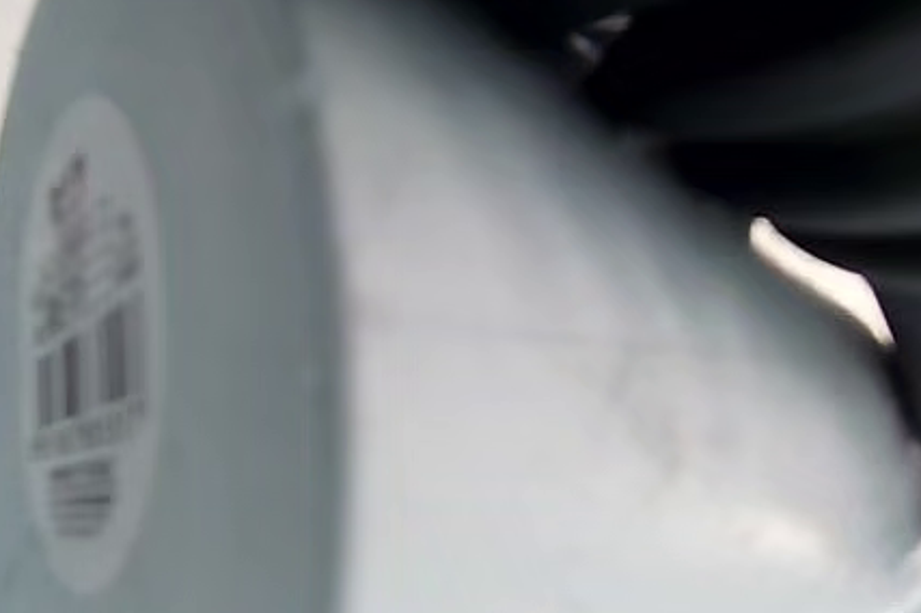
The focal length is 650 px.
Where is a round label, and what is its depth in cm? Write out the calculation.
Location: (91, 268)
Edges: (86, 592), (96, 98)
Span in pixels = sqrt((96 - 86)^2 + (592 - 98)^2) = 494 px
True span: about 4.9 cm
Distance = focal length * true span / span in pixels = 650 * 4.9 / 494 = 6.4 cm
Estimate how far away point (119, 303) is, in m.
0.062
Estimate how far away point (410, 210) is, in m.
0.048
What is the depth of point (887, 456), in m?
0.075
